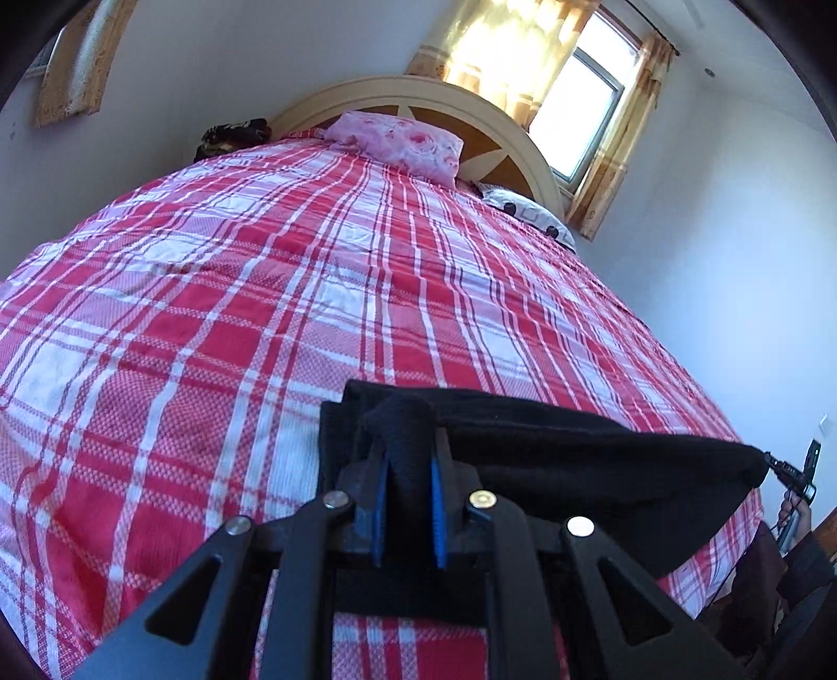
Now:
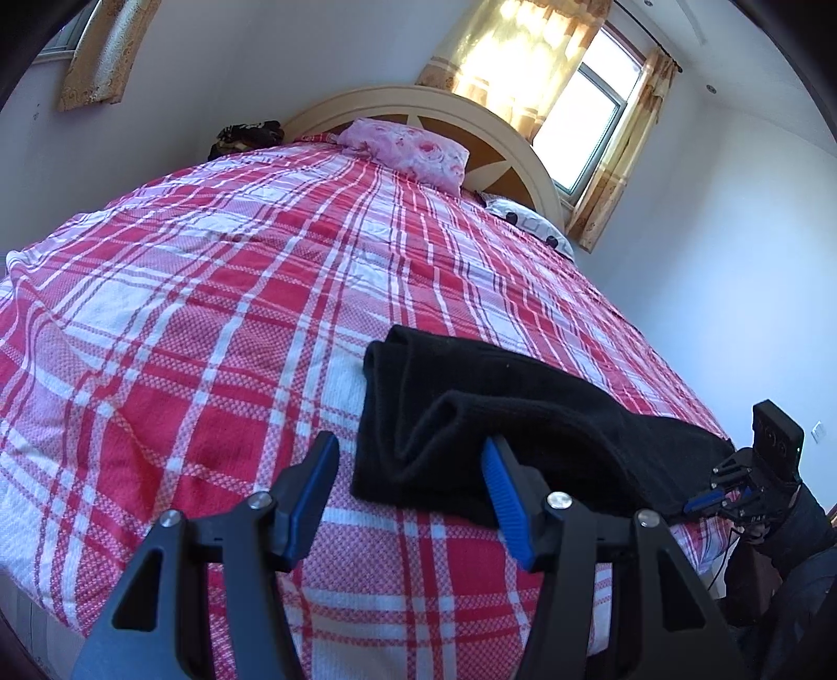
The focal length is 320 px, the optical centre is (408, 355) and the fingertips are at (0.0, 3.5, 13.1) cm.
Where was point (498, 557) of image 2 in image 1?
[478, 654]
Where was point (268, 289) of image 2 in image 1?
[211, 337]
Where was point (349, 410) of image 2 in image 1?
[301, 498]
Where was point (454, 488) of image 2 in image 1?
[424, 586]
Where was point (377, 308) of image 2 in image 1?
[346, 345]
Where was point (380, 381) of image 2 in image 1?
[327, 455]
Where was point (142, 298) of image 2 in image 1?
[74, 365]
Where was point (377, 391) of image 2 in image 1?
[325, 467]
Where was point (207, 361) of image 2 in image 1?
[138, 446]
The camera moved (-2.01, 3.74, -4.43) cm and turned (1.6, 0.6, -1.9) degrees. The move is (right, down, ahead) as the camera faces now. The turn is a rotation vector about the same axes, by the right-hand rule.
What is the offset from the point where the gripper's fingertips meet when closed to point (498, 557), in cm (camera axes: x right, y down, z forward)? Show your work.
In image 1: (478, 654)
Lens distortion: too large to triangulate
Depth ≈ 13.8 cm
Right of the camera ≈ 4.7 cm
Down from the camera ≈ 10.5 cm
From the fingertips = (right, down, depth) - fingertips = (4.7, 10.5, 13.8) - (0.0, 3.5, 13.1) = (4.7, 7.0, 0.7) cm
Between the fingers? no
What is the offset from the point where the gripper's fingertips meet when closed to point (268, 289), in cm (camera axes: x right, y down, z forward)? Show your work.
In image 1: (211, 337)
Lens distortion: too large to triangulate
Depth ≈ 21.1 cm
Right of the camera ≈ -10.1 cm
Down from the camera ≈ -4.8 cm
From the fingertips = (right, down, depth) - fingertips = (-10.1, -4.8, 21.1) - (0.0, 3.5, 13.1) = (-10.1, -8.3, 8.0) cm
Between the fingers? no
